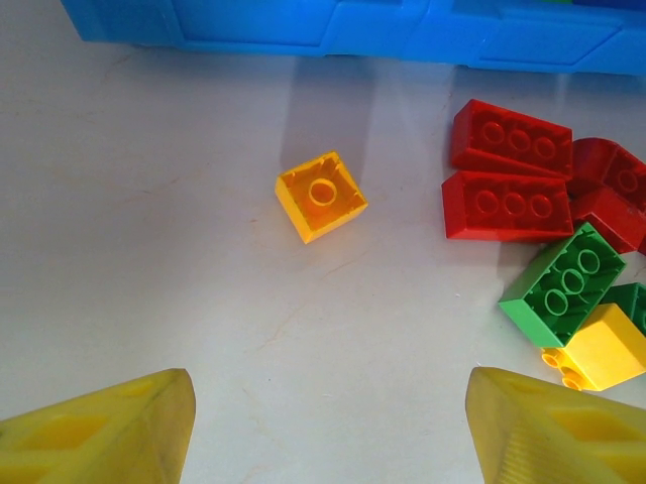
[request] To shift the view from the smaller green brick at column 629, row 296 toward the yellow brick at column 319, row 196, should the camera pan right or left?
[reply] Left.
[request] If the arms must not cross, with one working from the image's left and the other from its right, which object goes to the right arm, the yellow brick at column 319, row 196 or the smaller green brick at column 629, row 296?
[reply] The smaller green brick.
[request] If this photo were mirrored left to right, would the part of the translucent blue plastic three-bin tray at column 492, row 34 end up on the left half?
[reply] Yes.
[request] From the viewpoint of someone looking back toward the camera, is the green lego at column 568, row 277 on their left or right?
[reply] Left.
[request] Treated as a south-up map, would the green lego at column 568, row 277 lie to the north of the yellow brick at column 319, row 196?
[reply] Yes.
